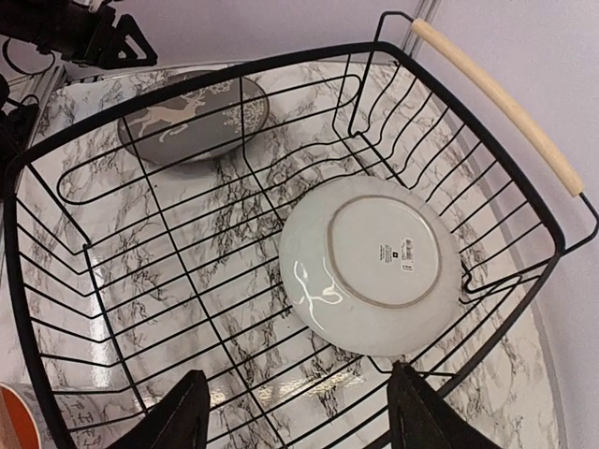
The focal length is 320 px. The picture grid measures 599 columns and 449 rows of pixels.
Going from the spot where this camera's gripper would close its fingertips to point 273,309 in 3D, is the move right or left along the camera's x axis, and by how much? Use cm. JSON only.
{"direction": "left", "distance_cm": 2.2}

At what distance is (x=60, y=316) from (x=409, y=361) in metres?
0.394

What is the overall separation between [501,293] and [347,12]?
560 millimetres

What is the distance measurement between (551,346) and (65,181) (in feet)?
2.395

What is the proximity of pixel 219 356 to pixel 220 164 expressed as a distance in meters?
0.237

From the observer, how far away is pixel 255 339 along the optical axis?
313 millimetres

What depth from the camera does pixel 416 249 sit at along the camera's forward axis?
324 millimetres

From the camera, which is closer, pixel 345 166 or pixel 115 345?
pixel 115 345

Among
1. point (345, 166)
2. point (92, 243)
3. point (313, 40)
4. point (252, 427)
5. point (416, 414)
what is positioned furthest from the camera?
point (313, 40)

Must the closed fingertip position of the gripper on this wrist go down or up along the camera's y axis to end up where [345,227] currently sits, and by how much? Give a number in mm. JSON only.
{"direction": "up", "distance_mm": 46}

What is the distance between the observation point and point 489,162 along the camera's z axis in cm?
45.6

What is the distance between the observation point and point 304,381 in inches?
11.74

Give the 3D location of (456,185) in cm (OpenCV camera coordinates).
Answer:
(24.9, -5.6, 44.6)

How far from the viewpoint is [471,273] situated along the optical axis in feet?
1.232

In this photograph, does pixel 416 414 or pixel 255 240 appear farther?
pixel 255 240

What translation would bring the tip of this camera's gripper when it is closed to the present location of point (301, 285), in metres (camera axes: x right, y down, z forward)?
(0.007, 0.009, 0.209)

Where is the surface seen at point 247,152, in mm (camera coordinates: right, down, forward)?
(-60, -92, 421)

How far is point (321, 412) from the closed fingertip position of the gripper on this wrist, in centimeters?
23.8

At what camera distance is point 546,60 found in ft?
1.028

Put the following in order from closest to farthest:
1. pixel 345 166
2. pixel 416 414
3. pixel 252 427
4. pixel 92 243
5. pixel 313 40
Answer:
1. pixel 416 414
2. pixel 252 427
3. pixel 92 243
4. pixel 345 166
5. pixel 313 40

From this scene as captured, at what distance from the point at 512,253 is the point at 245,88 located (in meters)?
0.483

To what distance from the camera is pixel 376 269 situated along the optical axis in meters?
0.307

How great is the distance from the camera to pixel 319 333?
0.953 feet

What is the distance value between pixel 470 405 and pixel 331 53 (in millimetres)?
428

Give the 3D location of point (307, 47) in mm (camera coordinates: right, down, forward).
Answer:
(31, -361, 599)

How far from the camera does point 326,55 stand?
0.305 m
